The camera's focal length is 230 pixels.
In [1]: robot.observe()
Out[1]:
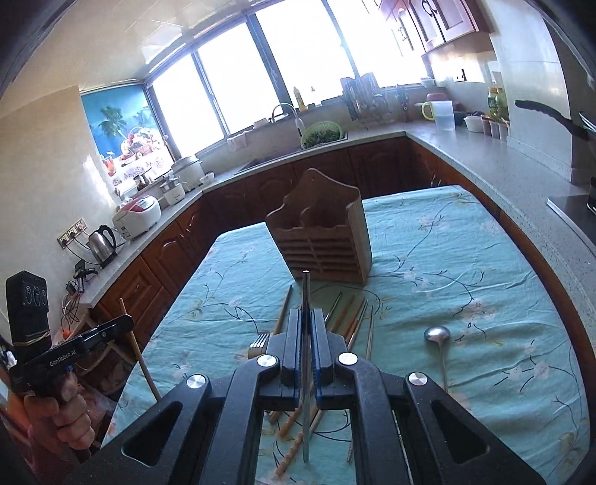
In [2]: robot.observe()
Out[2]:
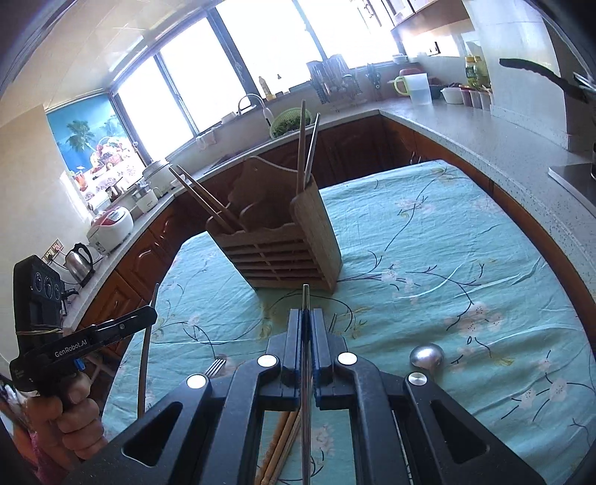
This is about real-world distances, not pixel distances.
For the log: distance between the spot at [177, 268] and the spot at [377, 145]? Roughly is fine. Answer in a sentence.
The 3D distance between the spot at [177, 268] and the spot at [377, 145] comes to 1118 millimetres.
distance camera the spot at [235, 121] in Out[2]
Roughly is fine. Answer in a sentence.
From the lens, the spot at [235, 121] in Out[2] is about 1609 millimetres away.
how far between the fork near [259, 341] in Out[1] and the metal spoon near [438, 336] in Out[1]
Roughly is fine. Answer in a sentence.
The vector from the fork near [259, 341] in Out[1] to the metal spoon near [438, 336] in Out[1] has a length of 250 millimetres.
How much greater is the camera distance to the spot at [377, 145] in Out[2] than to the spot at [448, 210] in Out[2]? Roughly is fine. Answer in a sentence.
The camera's distance to the spot at [377, 145] in Out[2] is greater than its distance to the spot at [448, 210] in Out[2] by 783 millimetres.
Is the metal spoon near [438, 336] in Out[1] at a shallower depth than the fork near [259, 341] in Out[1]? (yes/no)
Yes.
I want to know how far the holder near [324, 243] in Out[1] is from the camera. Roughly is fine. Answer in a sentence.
The holder near [324, 243] in Out[1] appears at a camera distance of 335 millimetres.
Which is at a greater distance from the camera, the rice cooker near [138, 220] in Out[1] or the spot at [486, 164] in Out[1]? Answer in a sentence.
Of the rice cooker near [138, 220] in Out[1] and the spot at [486, 164] in Out[1], the one with the larger depth is the rice cooker near [138, 220] in Out[1].
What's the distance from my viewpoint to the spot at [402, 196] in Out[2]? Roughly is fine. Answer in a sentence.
Looking through the camera, the spot at [402, 196] in Out[2] is about 387 millimetres away.
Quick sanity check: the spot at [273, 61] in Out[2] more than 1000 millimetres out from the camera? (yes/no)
Yes.
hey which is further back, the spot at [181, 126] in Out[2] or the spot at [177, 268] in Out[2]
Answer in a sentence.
Checking the spot at [181, 126] in Out[2] against the spot at [177, 268] in Out[2], the farther from the camera turns out to be the spot at [181, 126] in Out[2].
